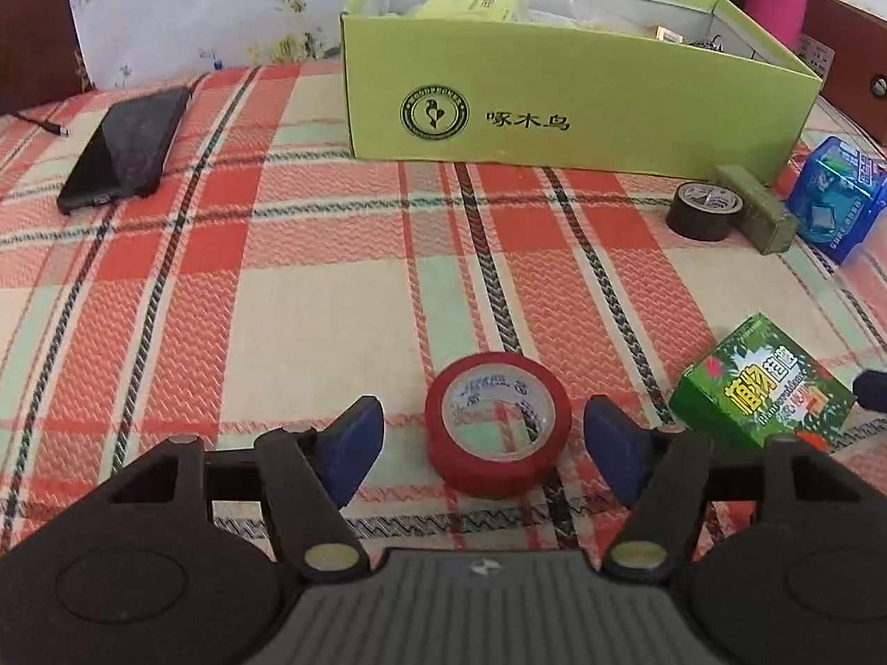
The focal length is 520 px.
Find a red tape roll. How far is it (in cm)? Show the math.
Pixel: (492, 378)
Endpoints: (498, 352), (498, 498)
Size in the image = 498 - 352 = 146 px
Real size ≈ 4.8 cm
Distance = focal length * real size / size in the image = 520 * 4.8 / 146 = 17.1 cm
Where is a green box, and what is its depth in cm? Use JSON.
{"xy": [446, 91], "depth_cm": 25.6}
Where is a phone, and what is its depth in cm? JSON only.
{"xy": [119, 163], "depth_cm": 26.0}
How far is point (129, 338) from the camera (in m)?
0.186
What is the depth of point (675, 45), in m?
0.236
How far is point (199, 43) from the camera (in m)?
0.377
